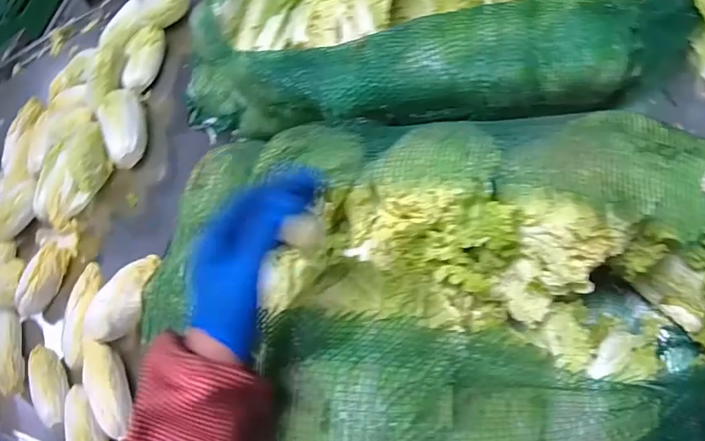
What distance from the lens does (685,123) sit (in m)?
0.554

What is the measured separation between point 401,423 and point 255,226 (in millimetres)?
177

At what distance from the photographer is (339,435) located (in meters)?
0.358

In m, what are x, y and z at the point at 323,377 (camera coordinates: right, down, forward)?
(-0.026, 0.113, 0.370)

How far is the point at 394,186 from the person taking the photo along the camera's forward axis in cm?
47.1

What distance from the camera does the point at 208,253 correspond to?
1.081ft

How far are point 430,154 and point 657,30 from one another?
383 millimetres

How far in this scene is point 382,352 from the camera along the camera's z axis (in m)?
0.381

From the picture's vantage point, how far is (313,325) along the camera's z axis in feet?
1.237

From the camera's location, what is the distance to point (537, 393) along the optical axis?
0.454 meters

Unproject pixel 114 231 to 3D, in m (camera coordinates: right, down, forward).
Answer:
(-0.506, 0.014, 0.988)

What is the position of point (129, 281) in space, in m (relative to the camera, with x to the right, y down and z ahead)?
(-0.344, 0.081, 0.721)

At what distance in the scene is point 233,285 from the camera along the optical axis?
32.5 centimetres

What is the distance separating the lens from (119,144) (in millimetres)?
918

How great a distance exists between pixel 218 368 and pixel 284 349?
3.09 inches
